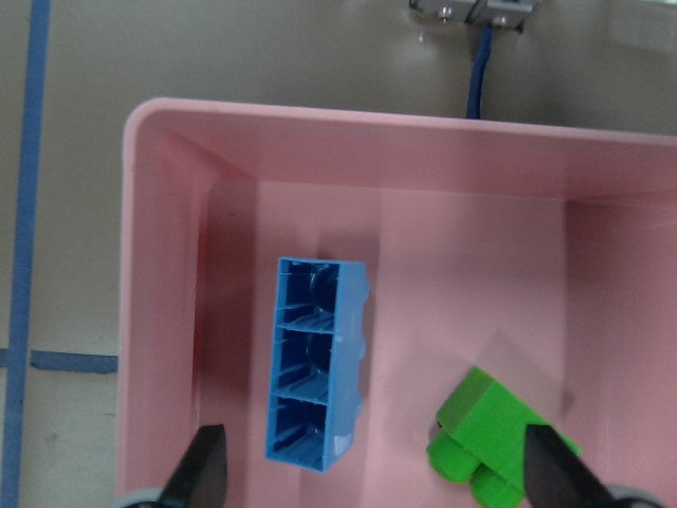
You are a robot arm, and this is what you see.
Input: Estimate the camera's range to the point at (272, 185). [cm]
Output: 27.8 cm.
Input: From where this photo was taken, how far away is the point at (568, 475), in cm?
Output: 11.7 cm.
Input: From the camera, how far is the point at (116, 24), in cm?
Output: 27.5 cm.
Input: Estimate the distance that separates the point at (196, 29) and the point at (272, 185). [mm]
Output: 99 mm.
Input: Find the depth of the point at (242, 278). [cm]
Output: 27.6 cm.
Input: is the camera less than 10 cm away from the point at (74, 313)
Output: Nope.
